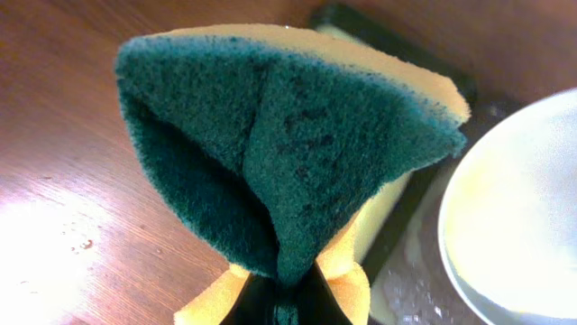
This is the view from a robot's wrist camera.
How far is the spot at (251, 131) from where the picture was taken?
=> 6.3 centimeters.
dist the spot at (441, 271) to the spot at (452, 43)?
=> 26.2 centimeters.
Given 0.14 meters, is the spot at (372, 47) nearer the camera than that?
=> No.
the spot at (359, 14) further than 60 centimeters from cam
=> No.
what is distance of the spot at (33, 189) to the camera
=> 32.9 centimeters.
